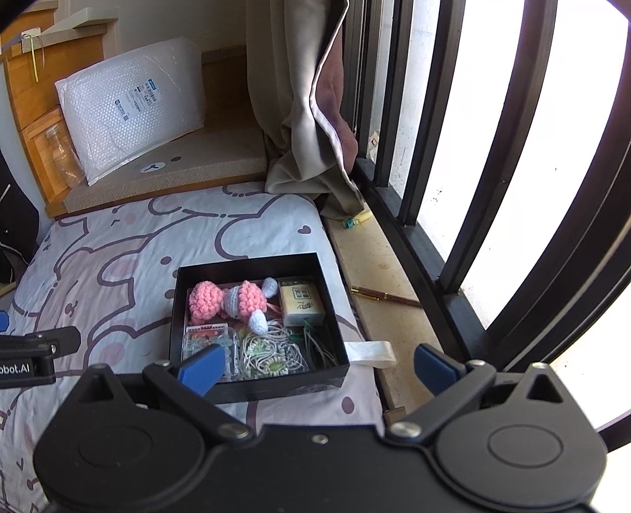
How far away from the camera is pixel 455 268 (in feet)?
1.150

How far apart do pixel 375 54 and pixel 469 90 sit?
0.292 metres

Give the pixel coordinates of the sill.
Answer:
(379,268)

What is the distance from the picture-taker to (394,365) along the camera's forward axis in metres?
0.418

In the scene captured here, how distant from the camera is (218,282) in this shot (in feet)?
1.352

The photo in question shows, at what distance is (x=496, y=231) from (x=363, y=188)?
1.098 ft

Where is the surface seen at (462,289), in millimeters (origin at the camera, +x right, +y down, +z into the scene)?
(202, 21, 390)

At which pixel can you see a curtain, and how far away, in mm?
(300, 99), 472 mm

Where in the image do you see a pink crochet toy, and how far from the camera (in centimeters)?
(227, 300), 37.2 centimeters

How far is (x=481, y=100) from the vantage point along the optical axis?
269 millimetres

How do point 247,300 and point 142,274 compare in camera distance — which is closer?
point 247,300

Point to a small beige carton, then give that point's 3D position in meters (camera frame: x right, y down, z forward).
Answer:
[302,304], at (-0.026, 0.039, 0.385)

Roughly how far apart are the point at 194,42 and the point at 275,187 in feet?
2.108

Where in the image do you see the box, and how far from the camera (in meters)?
(252, 263), 0.404 meters

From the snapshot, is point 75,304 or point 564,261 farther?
point 75,304

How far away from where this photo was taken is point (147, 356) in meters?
0.350

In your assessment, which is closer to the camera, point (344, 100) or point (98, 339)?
point (98, 339)

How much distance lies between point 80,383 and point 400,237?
0.465 meters

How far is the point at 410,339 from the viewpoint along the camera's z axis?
1.519ft

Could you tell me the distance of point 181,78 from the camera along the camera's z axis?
63.9 cm

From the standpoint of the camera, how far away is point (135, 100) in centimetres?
56.5

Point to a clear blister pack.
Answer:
[205,339]

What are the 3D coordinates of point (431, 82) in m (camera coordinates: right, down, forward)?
(0.143, -0.251, 0.305)
